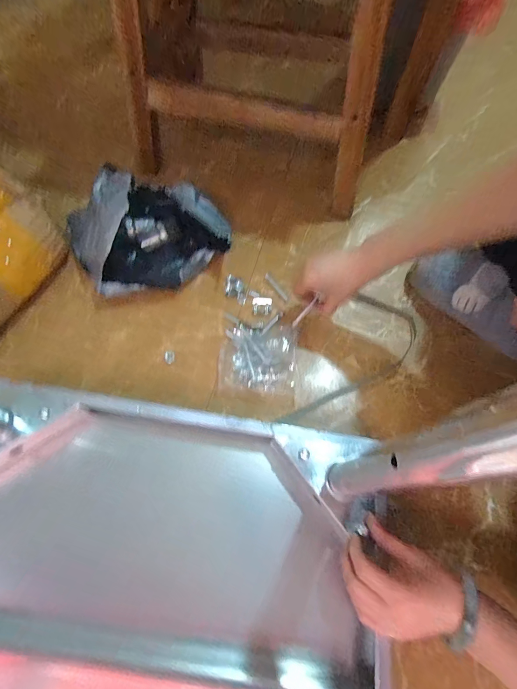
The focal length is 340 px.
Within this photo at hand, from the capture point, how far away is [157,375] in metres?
0.46

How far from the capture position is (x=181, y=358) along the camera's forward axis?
0.48 meters

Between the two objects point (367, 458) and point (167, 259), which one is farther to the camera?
point (167, 259)

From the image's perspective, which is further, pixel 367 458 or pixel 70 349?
pixel 70 349

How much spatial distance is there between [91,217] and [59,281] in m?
0.11

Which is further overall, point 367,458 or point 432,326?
point 432,326

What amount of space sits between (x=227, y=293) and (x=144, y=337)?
5.55 inches

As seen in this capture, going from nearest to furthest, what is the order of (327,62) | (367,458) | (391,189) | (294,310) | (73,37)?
(367,458)
(294,310)
(327,62)
(391,189)
(73,37)

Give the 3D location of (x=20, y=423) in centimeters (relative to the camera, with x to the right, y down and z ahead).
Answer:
(-27.3, 9.0, 38.6)

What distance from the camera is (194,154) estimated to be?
2.000 ft

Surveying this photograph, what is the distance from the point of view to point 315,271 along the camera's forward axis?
42.1cm

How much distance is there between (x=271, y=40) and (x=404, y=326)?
547 mm

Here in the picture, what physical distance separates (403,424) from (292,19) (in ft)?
2.14

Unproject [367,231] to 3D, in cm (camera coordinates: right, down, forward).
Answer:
(19.7, -20.3, 60.8)

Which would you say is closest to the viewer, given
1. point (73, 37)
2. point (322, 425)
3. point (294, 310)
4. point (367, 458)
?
point (367, 458)

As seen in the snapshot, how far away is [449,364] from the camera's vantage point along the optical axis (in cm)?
48.2

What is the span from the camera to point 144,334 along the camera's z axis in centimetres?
49.3

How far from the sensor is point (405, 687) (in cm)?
33.2

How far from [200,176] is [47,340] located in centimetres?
40.2

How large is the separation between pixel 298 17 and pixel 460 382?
616mm

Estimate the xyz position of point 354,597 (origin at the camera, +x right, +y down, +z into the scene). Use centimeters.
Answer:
(8.9, 23.4, 31.2)

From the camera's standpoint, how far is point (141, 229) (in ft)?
1.77

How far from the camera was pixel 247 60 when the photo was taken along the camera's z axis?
646 millimetres
